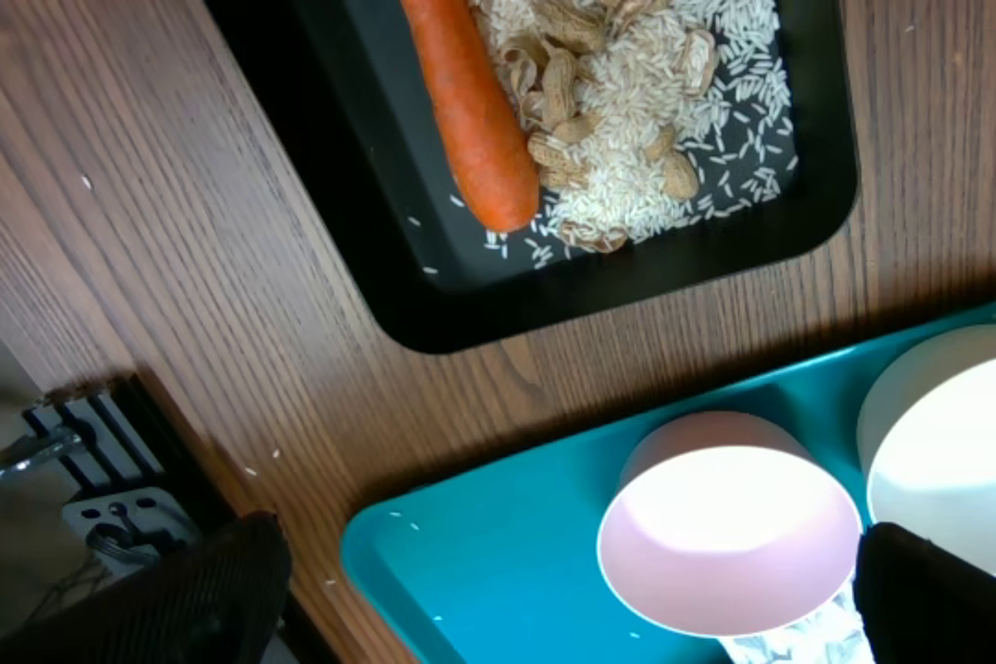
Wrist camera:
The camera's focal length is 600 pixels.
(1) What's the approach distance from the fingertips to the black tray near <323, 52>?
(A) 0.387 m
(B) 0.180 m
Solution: B
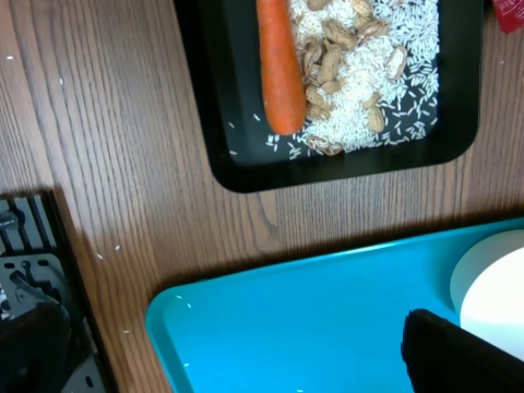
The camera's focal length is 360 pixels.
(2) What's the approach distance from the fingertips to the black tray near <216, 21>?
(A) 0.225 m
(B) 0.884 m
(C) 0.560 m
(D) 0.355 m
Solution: A
